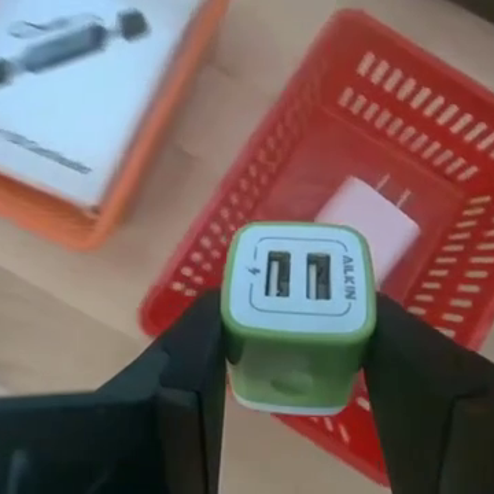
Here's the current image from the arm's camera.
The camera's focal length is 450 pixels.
Q1. Would turning the camera left reduce the error in centring the red basket at pixel (383, 118)?
A1. No

Q2. If the camera pans left, will the red basket at pixel (383, 118) drift toward the middle of the frame?
A2. No

